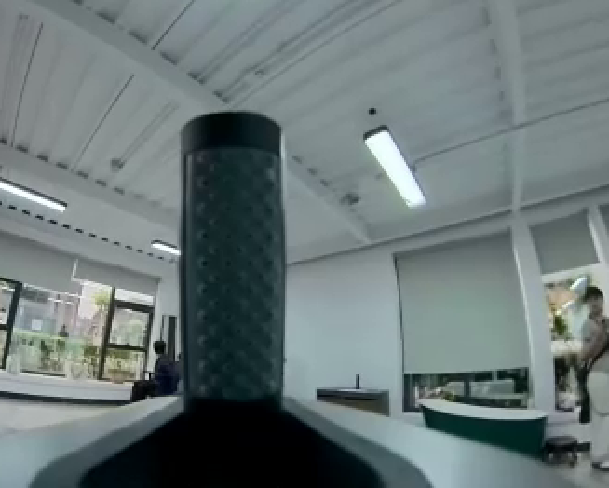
Prompt: What is the Euclidean distance between the point at 51,136 and the point at 360,395?
[A] 4.1 m
[B] 2.4 m
Response: [A]

Prompt: Which sits further from the lens, the point at 360,395 or the point at 161,108?
[A] the point at 161,108
[B] the point at 360,395
Response: [B]

Prompt: Find the distance between the point at 455,246 and the camera.
[A] 6.9 m
[B] 1.7 m
[C] 3.5 m
Response: [C]

Prompt: Where along the depth axis is the point at 447,321, counting from the camera?
[A] 7.9 m
[B] 3.3 m
[C] 5.1 m
Response: [B]

Prompt: the point at 8,254 further than 2 m from cam
[A] No
[B] Yes
Response: [B]

Prompt: What depth would a depth sensor at the camera report for the point at 51,136?
[A] 0.4 m
[B] 0.9 m
[C] 0.2 m
[D] 1.8 m
Response: [D]

